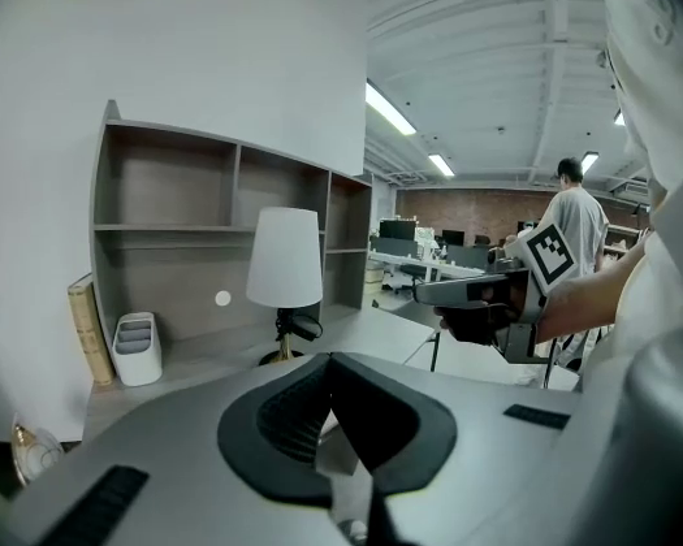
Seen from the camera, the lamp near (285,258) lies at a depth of 33.4 centimeters.
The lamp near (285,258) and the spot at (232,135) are 47.7 centimeters apart.
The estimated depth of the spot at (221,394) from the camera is 6.3 centimeters.
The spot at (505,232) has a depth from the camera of 434.3 centimeters.
